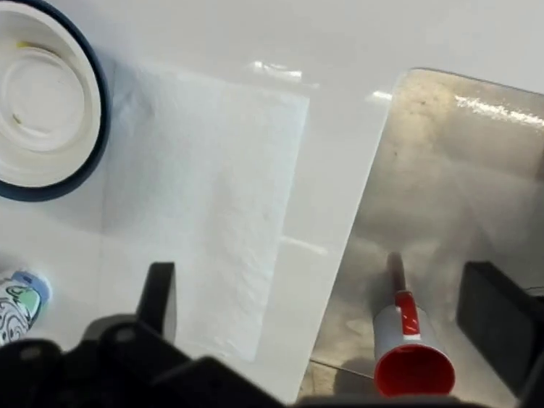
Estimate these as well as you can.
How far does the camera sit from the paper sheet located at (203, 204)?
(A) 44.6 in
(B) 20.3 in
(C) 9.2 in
(B) 20.3 in
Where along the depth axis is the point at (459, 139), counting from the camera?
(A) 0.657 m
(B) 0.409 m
(A) 0.657 m
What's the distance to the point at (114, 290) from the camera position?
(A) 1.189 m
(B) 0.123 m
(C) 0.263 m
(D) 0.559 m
(D) 0.559 m
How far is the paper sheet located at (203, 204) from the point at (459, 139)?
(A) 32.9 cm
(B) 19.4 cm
(A) 32.9 cm
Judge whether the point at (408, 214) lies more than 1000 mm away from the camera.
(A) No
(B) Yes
(A) No
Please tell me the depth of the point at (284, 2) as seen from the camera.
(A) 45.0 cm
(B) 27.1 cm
(A) 45.0 cm
